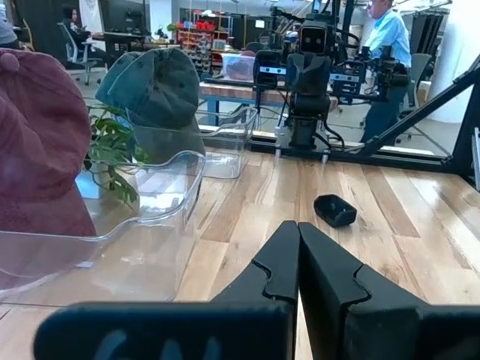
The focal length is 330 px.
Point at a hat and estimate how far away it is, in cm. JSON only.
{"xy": [21, 135], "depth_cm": 26.9}
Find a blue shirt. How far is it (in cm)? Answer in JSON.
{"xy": [389, 34], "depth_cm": 290.3}
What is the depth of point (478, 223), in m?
0.554
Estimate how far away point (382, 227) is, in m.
0.512
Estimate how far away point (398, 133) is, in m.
0.750
